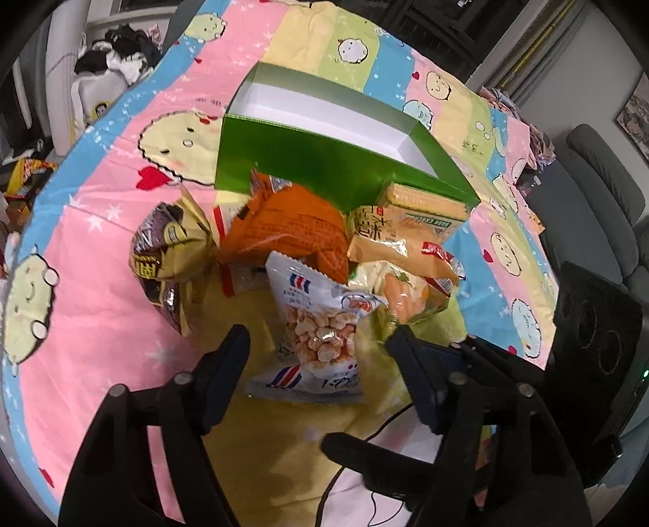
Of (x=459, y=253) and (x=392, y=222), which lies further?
(x=459, y=253)

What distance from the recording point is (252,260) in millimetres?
129

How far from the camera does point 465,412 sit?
5.5cm

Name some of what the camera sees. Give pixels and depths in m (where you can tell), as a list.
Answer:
- white packet (316, 324): 0.119 m
- open green box (325, 158): 0.177 m
- crumpled orange packet (288, 227): 0.129 m
- tan packet (381, 239): 0.163 m
- cartoon-printed bedsheet (102, 251)

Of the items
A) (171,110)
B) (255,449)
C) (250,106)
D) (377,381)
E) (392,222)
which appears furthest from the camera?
(250,106)

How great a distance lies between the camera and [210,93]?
26.3 centimetres

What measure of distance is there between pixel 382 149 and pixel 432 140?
85mm

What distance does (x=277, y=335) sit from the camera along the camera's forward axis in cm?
14.8

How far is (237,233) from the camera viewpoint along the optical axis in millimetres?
126

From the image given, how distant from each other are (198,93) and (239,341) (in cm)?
34.3

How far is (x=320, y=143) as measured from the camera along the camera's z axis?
0.540 feet

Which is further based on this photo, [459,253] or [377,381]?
[459,253]

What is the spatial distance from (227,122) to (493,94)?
1084 mm

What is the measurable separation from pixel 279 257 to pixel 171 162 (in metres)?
0.15

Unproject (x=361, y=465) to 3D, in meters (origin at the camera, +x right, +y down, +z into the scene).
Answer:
(0.013, 0.075, 0.069)

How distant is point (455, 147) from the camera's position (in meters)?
0.60

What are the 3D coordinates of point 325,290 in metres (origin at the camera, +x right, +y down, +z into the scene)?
(0.000, 0.013, 0.127)

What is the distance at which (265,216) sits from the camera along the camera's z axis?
0.13 meters
